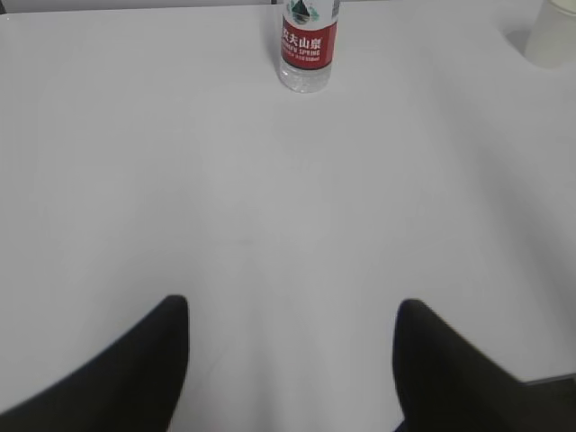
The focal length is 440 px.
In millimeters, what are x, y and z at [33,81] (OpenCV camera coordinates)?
(-302, -142, 531)

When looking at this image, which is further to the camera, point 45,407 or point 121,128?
point 121,128

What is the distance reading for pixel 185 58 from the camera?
0.570 metres

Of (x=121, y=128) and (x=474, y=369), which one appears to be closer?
(x=474, y=369)

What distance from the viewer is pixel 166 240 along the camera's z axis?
1.290ft

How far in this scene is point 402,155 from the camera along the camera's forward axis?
0.470m

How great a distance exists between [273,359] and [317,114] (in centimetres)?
28.5

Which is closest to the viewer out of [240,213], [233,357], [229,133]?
[233,357]

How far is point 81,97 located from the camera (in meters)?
0.515

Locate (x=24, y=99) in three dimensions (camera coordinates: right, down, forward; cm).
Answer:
(-30.0, -11.6, 51.0)

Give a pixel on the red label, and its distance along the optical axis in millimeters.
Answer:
(308, 49), 486 millimeters

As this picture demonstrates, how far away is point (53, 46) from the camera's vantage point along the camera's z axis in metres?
0.578

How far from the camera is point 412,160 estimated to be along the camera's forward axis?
0.464 m

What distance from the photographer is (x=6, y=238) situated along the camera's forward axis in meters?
0.390

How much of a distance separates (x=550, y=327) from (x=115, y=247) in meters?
0.363

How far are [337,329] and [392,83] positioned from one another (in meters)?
0.333

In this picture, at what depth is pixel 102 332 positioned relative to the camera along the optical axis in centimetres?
33.9

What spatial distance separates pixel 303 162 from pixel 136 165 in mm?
170
